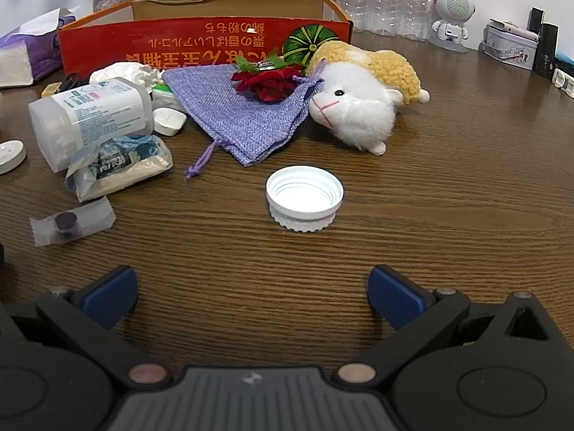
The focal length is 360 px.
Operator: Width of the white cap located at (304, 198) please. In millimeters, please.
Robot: 42 mm
